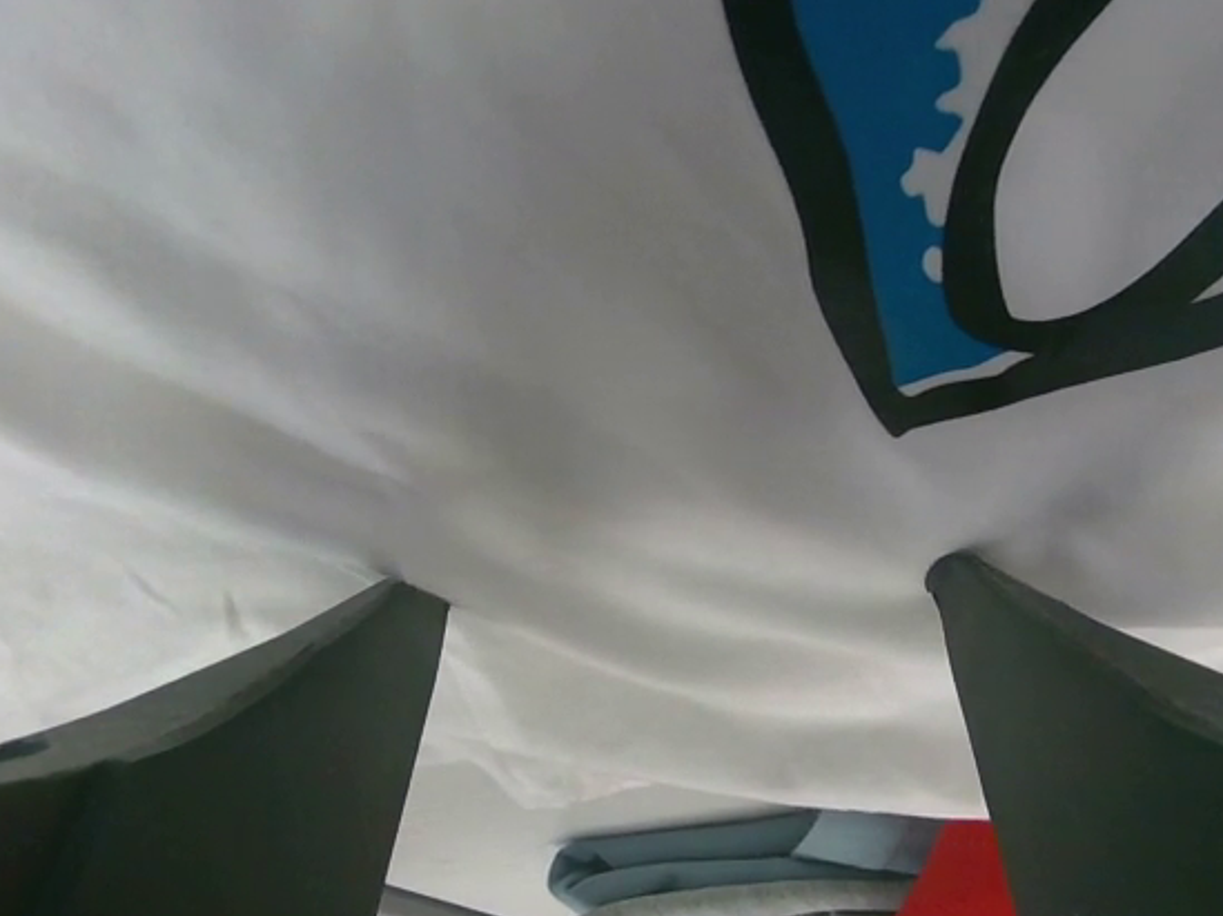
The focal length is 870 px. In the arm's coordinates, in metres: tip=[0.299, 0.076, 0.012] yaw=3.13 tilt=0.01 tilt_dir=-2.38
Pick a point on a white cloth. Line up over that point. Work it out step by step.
White cloth: at (395, 244)
Where the gripper would land: (689, 582)
Offset right in the picture ~ -0.034 m
Offset up in the picture ~ 0.067 m
Picture right, in the arm's axes = (cos(yaw), sin(yaw)) = (cos(3.13), sin(3.13)) = (-1.000, 0.012)
Picture up, in the arm's axes = (-sin(yaw), cos(yaw)) = (-0.012, -1.000)
Move = offset right * picture right + offset up * picture up = -0.034 * (-1.000, 0.012) + 0.067 * (-0.012, -1.000) = (0.033, -0.067) m
Goal = tip + move = (0.299, 0.076) + (0.033, -0.067) = (0.332, 0.009) m
Length of the move = sqrt(0.033**2 + (-0.067)**2) = 0.075 m
Lined up already (within 0.02 m)? 0.075 >= 0.02, so no
